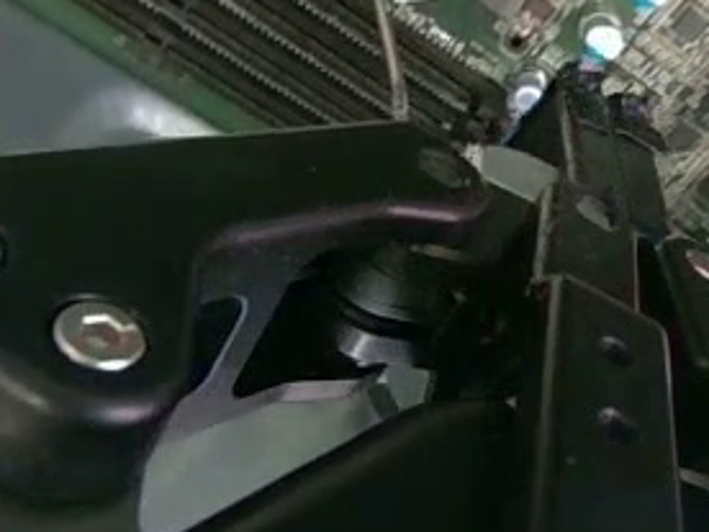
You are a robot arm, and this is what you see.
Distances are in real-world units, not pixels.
line length point (515, 21) to point (656, 481): 14.8 cm
range point (57, 412) to point (39, 520): 0.9 cm
point (322, 525) vs point (443, 101) closest: point (322, 525)
straight-line distance point (324, 93) to point (443, 101): 2.6 cm
point (515, 21) camera range: 20.8 cm
